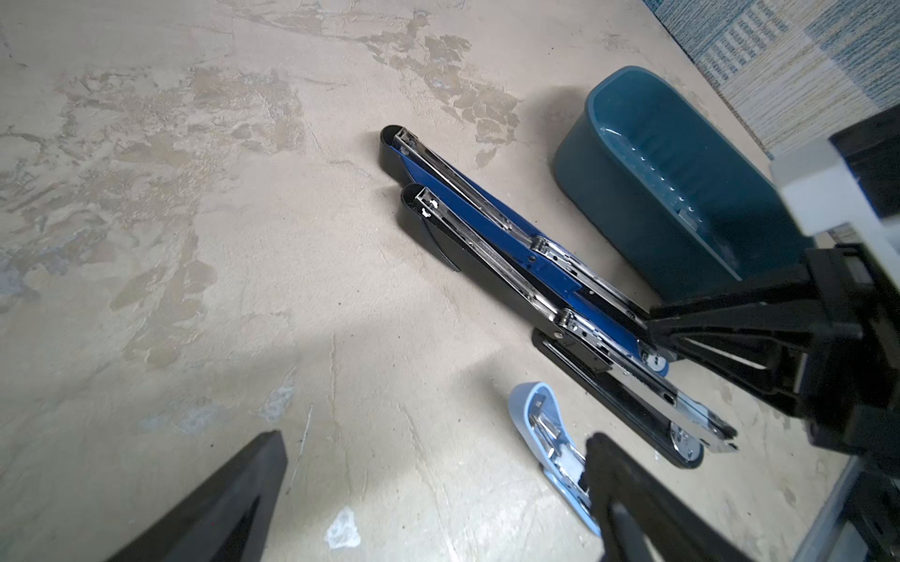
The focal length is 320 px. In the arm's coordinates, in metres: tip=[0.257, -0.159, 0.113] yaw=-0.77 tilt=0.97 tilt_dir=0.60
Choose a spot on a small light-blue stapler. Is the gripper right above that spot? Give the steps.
Small light-blue stapler: pixel (545, 427)
Spot straight below the gripper: (378, 450)
Gap right in the picture ≈ 0.096 m
Gap up in the picture ≈ 0.010 m
Picture right, in the arm's axes = (cos(yaw), sin(yaw)) = (cos(-0.77), sin(-0.77)) = (0.718, -0.696)
Picture up, in the arm's axes = (-sin(yaw), cos(yaw)) = (0.696, 0.718)
Move = gap right · picture right + gap up · picture up = 0.096 · (0.718, -0.696) + 0.010 · (0.696, 0.718) = (0.076, -0.060) m
Goal = tip + move = (0.257, -0.159) + (0.076, -0.060) = (0.333, -0.219) m
Length of the move = √(0.076² + (-0.060)²) = 0.097 m
Lined up (within 0.02 m)? 0.097 ≥ 0.02, so no
